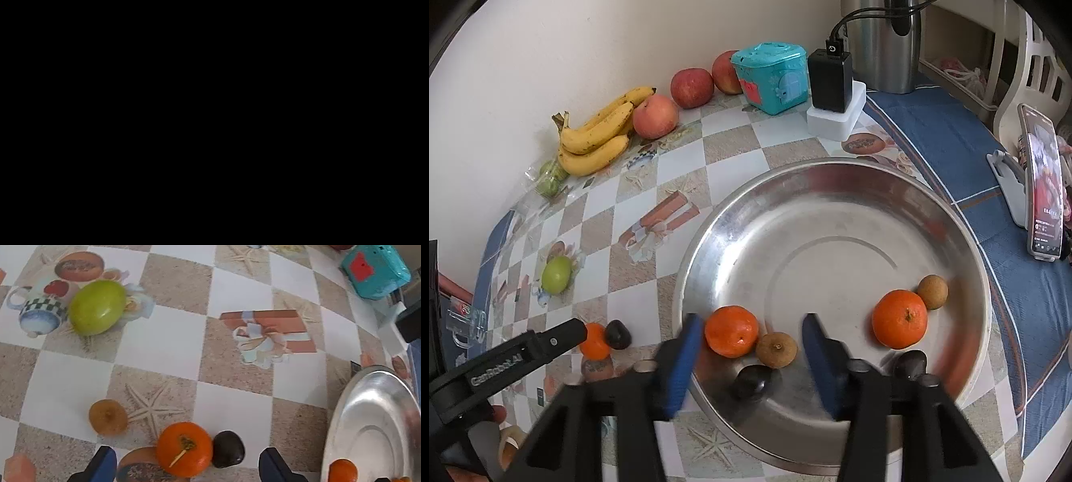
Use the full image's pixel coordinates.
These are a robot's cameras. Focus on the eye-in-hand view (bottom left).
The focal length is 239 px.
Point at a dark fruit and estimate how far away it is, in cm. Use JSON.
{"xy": [228, 449], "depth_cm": 15.3}
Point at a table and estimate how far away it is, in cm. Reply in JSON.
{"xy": [181, 360], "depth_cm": 18.8}
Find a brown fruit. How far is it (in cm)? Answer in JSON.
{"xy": [108, 417], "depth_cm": 14.4}
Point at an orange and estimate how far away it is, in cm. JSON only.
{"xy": [184, 449], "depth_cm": 13.8}
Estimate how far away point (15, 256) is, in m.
0.187
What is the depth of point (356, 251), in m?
0.242
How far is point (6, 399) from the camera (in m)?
0.152
